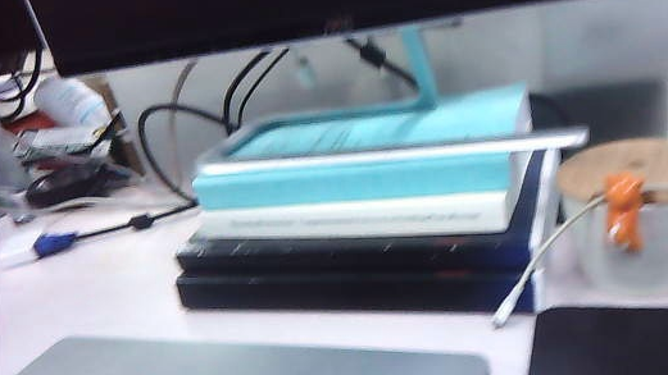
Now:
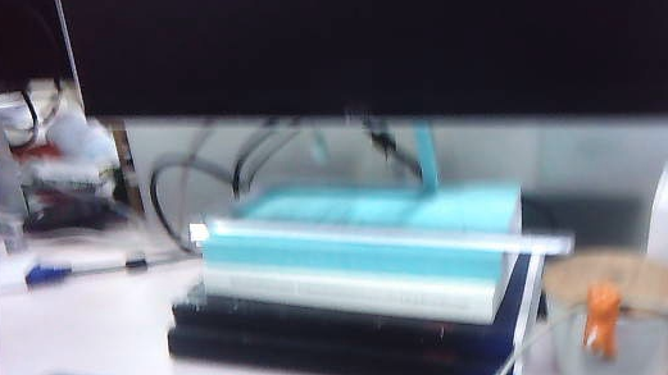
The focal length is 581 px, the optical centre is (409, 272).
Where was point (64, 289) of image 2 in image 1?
[72, 255]
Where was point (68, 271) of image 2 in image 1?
[73, 236]
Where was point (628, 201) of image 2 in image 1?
[645, 86]
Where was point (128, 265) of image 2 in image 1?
[132, 222]
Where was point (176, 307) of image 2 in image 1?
[180, 255]
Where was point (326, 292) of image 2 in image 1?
[328, 221]
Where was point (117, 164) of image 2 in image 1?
[108, 121]
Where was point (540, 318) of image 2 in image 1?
[559, 221]
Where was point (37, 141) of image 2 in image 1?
[26, 108]
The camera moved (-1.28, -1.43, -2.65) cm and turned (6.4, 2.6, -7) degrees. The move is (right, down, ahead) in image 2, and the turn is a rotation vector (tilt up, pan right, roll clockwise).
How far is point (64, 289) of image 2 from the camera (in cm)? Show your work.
Match in image 1: (72, 255)
Lens distortion: small
Without the rotation = (72, 255) rotated by (-6.4, -2.6, 7) degrees = (37, 277)
Disparity in x = 37 - 64 = -27 px
Pixels from centre = 37 - 409 = -372 px
Depth = (focal length * move right - pixels from centre * move ahead) / disparity = (581 * (-1.28) - (-372) * (-2.65)) / (-27) = (-743.68 - 985.8) / (-27) = -1729.48 / (-27) = 64.1 cm
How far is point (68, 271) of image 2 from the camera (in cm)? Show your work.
Match in image 1: (73, 236)
Lens distortion: small
Without the rotation = (73, 236) rotated by (-6.4, -2.6, 7) degrees = (42, 257)
Disparity in x = 42 - 68 = -26 px
Pixels from centre = 42 - 409 = -367 px
Depth = (focal length * move right - pixels from centre * move ahead) / disparity = (581 * (-1.28) - (-367) * (-2.65)) / (-26) = (-743.68 - 972.55) / (-26) = -1716.23 / (-26) = 66.0 cm
